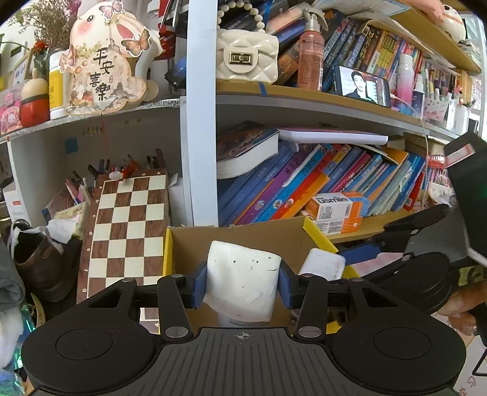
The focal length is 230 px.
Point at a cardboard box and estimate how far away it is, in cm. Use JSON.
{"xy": [327, 206], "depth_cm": 43.4}
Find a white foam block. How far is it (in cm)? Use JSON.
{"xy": [240, 275], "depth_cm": 13.1}
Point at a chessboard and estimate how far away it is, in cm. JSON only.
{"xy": [129, 210], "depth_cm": 34.4}
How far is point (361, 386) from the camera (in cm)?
3.7
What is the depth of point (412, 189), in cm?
56.9
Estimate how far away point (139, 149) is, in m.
0.551
